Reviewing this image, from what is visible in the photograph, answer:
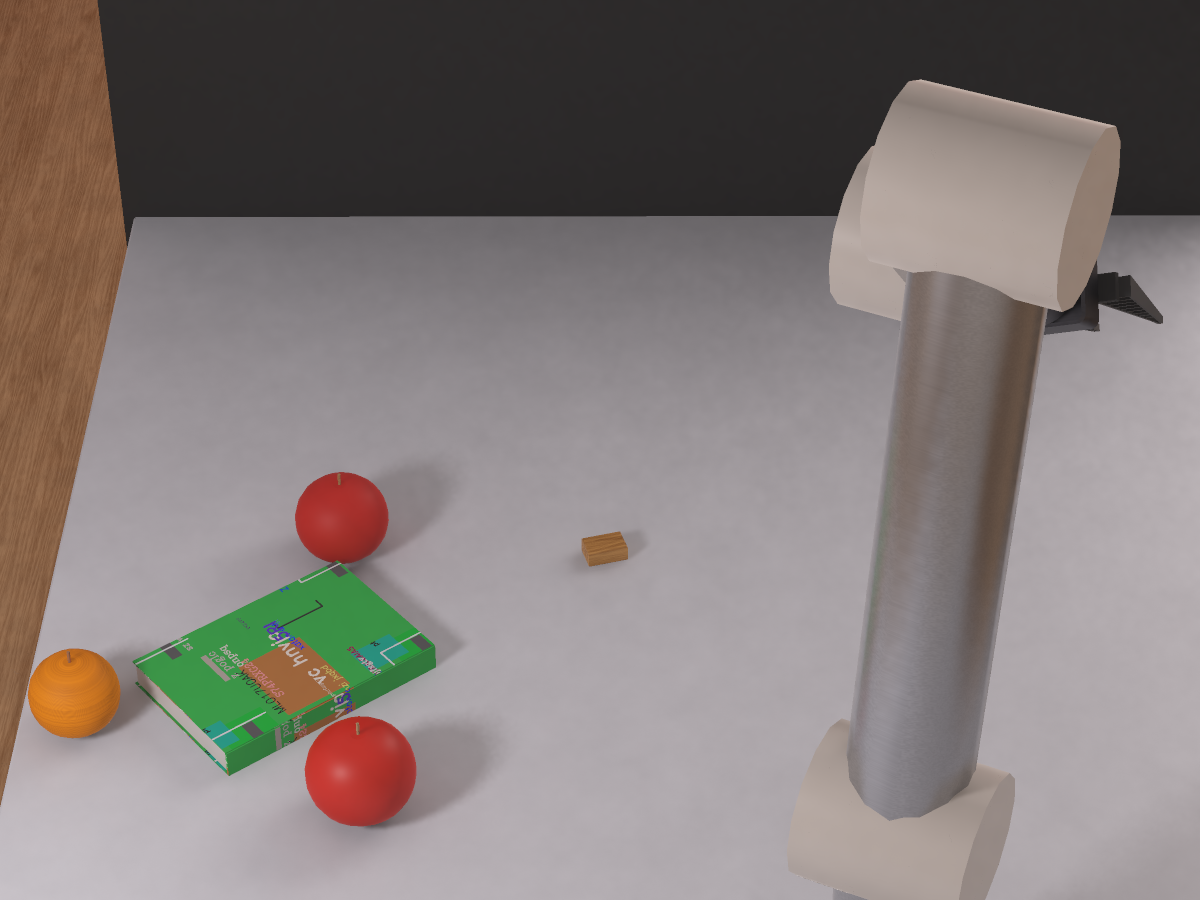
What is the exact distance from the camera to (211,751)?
2.185m

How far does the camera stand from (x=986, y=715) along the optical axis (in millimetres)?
2226

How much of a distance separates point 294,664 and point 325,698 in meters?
0.048

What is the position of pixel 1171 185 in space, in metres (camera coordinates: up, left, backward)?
(0.257, -0.554, -2.770)

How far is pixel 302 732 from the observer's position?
220.2 cm

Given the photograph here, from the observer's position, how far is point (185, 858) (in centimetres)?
210.3

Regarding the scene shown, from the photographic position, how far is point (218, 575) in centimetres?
235.8

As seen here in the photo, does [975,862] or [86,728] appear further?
[86,728]

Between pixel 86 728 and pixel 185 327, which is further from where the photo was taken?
pixel 185 327

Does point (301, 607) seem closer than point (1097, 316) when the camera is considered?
No

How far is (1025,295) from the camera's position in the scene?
5.311 feet

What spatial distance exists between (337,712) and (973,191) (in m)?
0.826

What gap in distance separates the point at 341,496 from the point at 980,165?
2.866ft

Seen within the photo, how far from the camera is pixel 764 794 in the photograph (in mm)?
2157

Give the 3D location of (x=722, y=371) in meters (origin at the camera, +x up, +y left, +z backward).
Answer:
(0.071, -0.111, -2.585)

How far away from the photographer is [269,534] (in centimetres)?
240.1

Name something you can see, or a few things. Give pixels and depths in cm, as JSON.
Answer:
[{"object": "block", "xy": [604, 549], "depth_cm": 236.2}]

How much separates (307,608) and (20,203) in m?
2.155
